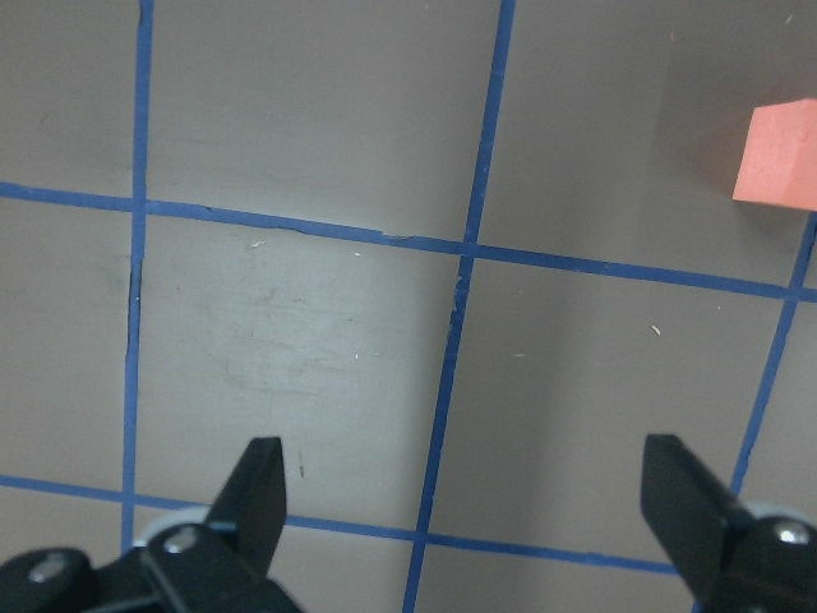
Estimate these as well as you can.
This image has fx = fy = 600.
(1) Is the orange block at [779, 166] to your left, gripper-wise?
Options: Yes | No
Solution: No
(2) How much approach distance remains between the fingertips and the orange block at [779, 166]?
Options: 0.242 meters | 0.158 meters
Solution: 0.242 meters
(3) Please report the up or down distance, in the wrist camera image, between the gripper's pointing line and the orange block at [779, 166].
Options: down 0.079 meters | up 0.079 meters
Solution: up 0.079 meters
